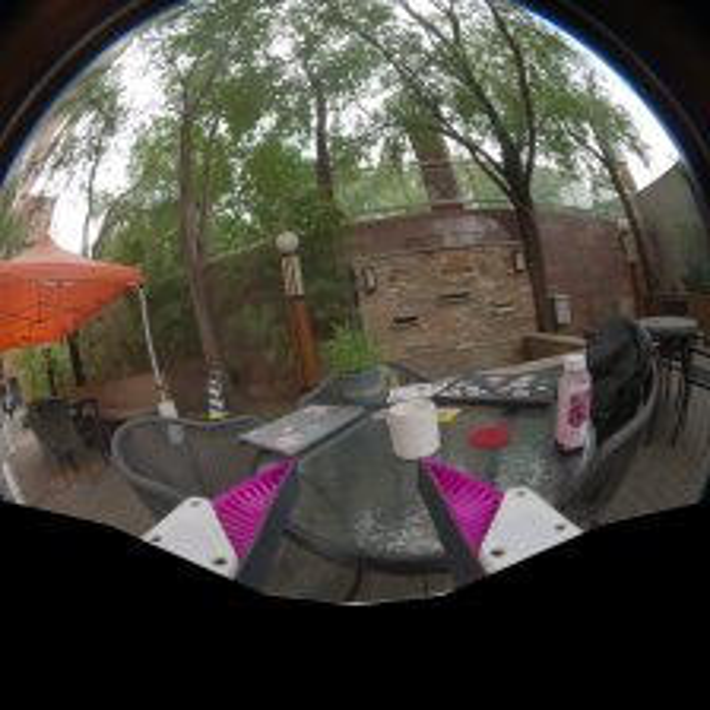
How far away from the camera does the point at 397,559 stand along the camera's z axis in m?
0.241

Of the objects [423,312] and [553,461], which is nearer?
[553,461]

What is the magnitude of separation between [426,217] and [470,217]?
0.651 metres

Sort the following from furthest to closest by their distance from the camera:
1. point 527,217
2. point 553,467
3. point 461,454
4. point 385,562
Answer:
point 527,217 → point 461,454 → point 553,467 → point 385,562

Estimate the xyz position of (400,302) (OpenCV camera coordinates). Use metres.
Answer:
(0.555, -0.639, 3.420)

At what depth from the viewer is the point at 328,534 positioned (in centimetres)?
30.6

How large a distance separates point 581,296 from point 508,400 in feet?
13.606

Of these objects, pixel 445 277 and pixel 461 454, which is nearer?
pixel 461 454

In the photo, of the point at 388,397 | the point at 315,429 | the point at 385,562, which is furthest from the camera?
the point at 388,397

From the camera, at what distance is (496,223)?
3.252 meters

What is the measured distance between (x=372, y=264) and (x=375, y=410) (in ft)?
9.483

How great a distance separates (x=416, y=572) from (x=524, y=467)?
0.246 metres

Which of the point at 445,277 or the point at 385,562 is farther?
the point at 445,277

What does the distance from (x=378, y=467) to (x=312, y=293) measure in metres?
2.704

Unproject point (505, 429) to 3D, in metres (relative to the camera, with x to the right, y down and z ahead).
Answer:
(0.311, 0.159, 0.504)

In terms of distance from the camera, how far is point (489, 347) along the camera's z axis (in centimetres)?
337.2

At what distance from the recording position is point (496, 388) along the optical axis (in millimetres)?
714

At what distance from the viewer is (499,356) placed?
3365 millimetres

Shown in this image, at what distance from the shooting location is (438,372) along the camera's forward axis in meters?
3.436

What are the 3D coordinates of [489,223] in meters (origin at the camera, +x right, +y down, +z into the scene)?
(1.872, -1.831, 3.262)

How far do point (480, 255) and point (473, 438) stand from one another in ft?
11.231

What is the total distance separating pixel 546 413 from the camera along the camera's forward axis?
1.680ft

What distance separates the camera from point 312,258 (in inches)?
116.60
